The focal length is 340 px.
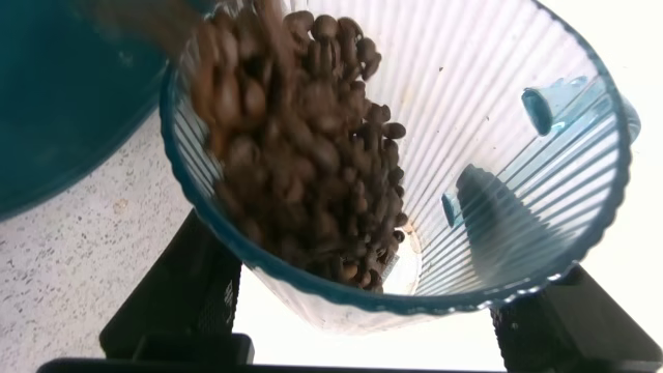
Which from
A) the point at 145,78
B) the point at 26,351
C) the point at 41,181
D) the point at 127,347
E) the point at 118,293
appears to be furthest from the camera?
the point at 118,293

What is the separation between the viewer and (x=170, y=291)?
7.3 cm

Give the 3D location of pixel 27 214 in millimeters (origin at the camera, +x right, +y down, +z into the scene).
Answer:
(-163, 13, 180)

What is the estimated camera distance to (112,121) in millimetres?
104

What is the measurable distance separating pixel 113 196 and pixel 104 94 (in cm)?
16.4

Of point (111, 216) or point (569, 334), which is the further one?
point (111, 216)

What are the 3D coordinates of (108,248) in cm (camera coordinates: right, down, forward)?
(-17.3, 4.5, 26.2)

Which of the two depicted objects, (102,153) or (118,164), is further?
(118,164)

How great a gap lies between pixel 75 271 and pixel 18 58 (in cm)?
18.8

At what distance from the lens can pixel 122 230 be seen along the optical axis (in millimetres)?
272

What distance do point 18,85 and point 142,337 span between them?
0.283 feet

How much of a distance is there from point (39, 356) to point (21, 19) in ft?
0.80

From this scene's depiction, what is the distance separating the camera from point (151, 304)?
0.07 metres

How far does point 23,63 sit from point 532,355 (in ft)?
0.53

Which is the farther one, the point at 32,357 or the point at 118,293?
the point at 118,293

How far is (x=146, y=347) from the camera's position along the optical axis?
0.06m

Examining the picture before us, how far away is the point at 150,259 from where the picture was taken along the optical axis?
341mm

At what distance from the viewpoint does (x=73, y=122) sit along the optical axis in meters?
0.10

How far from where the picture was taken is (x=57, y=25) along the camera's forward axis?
0.11 meters

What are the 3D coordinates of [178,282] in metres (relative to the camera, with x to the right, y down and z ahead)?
(-0.034, 0.021, 0.075)

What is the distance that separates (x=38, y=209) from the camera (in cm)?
18.5

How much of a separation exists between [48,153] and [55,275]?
0.577 ft

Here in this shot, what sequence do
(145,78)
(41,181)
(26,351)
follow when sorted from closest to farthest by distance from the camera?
(41,181)
(145,78)
(26,351)
